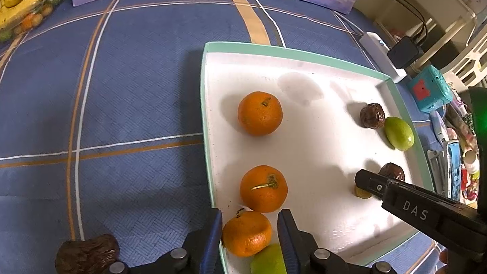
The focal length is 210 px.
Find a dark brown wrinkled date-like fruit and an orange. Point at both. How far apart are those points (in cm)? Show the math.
Dark brown wrinkled date-like fruit: at (392, 171), depth ≈ 19.0 cm
Orange: at (260, 109), depth ≈ 16.2 cm
Gap in the image plane ≈ 15.9 cm
Depth gap = 19.0 − 16.2 = 2.8 cm
Straight-line distance = √(gap in the image plane² + depth gap²) = √(15.9² + 2.8²) = 16.1 cm
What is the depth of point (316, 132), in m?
0.209
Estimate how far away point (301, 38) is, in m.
0.261
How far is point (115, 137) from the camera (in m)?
0.154
